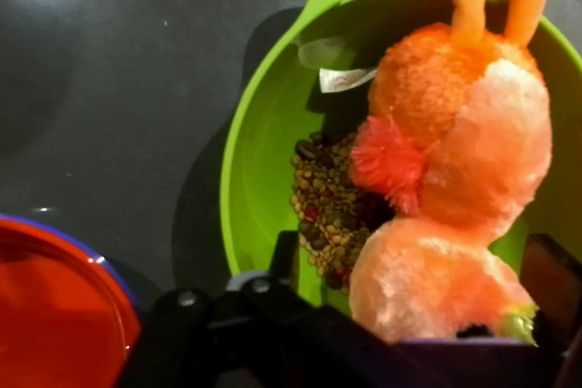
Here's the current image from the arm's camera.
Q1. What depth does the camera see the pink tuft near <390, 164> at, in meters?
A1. The depth is 0.19 m.

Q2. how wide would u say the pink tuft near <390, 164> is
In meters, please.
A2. I'd estimate 0.04 m.

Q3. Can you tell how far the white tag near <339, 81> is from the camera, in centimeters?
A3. Somewhere near 22 cm.

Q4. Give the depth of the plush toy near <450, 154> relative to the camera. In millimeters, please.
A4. 171 mm.

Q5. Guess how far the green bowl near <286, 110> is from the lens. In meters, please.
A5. 0.21 m.

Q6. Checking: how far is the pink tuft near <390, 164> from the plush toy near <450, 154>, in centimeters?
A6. About 3 cm, straight-line.

